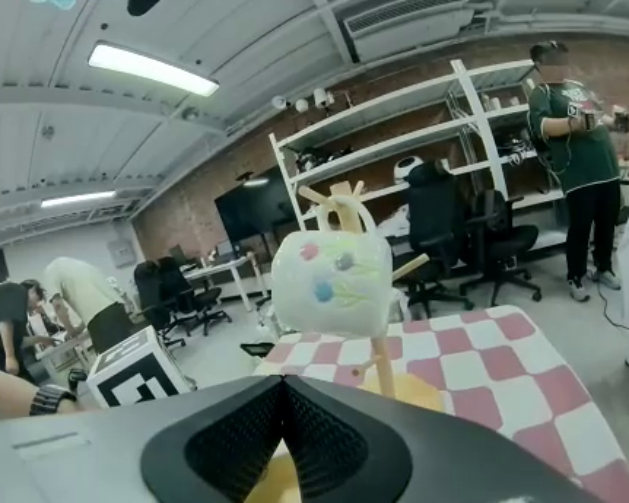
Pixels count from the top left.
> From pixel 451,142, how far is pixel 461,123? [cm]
They're about 57.4 cm apart.
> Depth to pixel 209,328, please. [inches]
I'd estimate 101.9 in.
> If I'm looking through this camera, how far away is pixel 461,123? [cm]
It's roughly 162.6 cm from the lens.
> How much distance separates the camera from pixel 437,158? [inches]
Pixel 437,158 sits about 87.9 in away.
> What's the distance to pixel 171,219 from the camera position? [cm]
Maybe 382.7 cm.
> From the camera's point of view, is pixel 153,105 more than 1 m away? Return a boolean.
true
